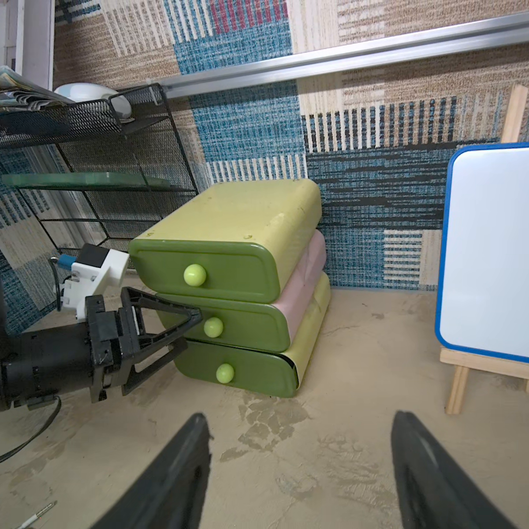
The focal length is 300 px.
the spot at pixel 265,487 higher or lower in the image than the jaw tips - Lower
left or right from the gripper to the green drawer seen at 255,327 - Left
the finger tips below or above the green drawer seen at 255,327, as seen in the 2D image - Below
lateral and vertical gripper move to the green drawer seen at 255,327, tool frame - 6.2 centimeters left, then 14.9 centimeters down
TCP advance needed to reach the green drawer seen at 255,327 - 23.9 centimeters
